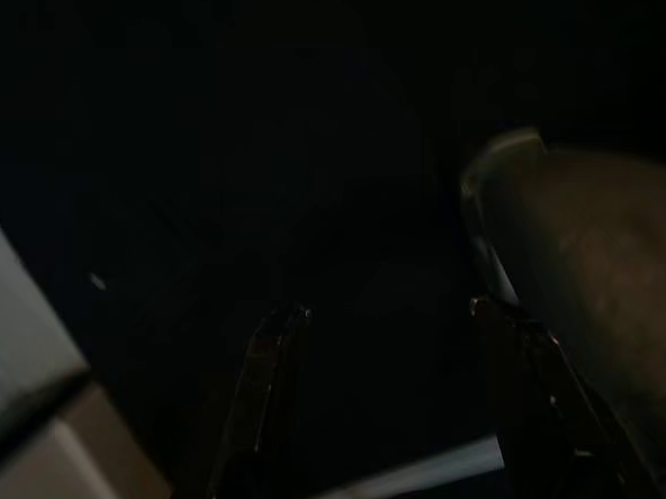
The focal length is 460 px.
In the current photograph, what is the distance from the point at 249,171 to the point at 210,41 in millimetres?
102

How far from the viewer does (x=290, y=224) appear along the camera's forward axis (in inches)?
14.82

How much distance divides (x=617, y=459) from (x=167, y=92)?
377mm

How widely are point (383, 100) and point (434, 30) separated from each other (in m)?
0.060

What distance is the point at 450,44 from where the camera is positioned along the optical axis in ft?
1.071

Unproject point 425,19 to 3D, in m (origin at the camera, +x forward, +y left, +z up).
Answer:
(0.326, -0.067, 0.166)

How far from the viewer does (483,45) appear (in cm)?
32.2

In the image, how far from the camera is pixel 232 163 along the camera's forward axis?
0.371 metres

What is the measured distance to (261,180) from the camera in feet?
1.219

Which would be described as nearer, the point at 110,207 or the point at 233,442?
the point at 233,442

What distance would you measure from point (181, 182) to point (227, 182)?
0.128 ft

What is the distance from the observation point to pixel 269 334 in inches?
3.51

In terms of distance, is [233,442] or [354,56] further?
[354,56]

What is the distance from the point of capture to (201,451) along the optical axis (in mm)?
67

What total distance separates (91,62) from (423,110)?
0.856 ft

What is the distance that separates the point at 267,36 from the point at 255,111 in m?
0.056

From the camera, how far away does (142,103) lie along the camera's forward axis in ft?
1.204

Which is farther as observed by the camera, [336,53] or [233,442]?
[336,53]

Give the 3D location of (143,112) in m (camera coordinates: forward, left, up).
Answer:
(0.369, 0.151, 0.109)

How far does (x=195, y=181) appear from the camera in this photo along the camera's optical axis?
37.8 centimetres

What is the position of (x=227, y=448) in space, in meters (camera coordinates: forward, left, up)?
(0.066, 0.015, -0.029)
